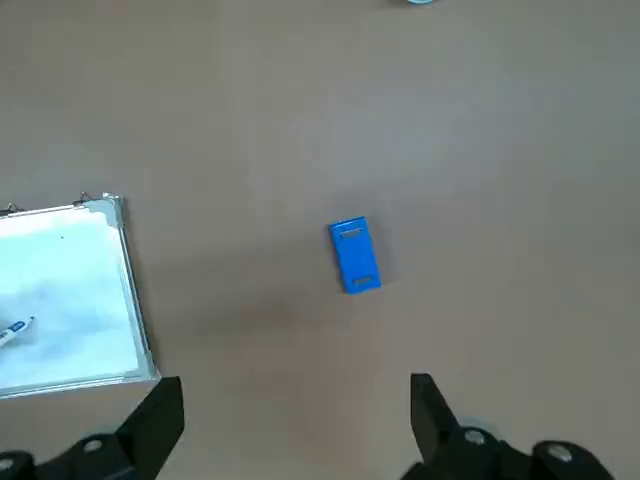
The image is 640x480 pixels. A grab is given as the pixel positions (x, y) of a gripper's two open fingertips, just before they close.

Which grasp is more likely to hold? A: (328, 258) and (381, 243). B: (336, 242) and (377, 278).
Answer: A

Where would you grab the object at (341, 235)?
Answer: [[332, 260], [378, 247]]

